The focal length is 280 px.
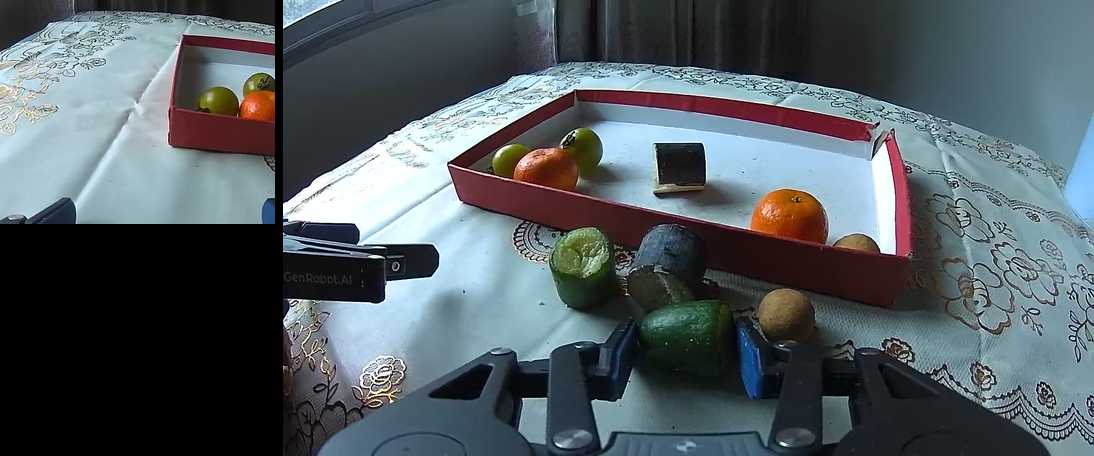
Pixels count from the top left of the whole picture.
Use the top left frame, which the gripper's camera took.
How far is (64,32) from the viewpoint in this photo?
517 mm

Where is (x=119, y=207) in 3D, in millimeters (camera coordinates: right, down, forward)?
(-12, 57, 166)

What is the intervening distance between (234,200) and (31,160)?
14.9 cm

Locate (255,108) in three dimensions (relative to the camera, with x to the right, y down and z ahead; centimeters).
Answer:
(8.9, -0.3, 20.2)

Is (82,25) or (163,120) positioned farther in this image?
(82,25)

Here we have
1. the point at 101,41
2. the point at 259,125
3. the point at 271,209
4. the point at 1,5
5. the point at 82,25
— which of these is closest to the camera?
the point at 271,209

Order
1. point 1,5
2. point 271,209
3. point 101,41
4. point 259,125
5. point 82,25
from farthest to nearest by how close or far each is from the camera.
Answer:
point 1,5 > point 82,25 > point 101,41 > point 259,125 > point 271,209

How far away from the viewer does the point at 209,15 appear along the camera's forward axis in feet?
3.955

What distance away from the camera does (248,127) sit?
0.187 meters

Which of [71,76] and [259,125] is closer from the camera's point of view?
[259,125]

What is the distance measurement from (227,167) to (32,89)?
22.7 cm

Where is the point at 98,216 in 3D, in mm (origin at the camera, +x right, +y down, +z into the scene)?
(-24, 61, 160)

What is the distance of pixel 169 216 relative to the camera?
159mm

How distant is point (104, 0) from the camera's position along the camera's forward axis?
28.50 inches

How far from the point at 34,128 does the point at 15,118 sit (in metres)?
0.031

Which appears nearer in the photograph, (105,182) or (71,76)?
(105,182)

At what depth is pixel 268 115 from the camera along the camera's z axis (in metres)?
0.196

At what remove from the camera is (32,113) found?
0.261 metres

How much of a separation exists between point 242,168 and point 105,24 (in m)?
0.411

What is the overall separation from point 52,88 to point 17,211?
0.169 m

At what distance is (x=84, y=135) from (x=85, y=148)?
0.018 m

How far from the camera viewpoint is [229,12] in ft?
4.096

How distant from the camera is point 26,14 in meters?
0.728
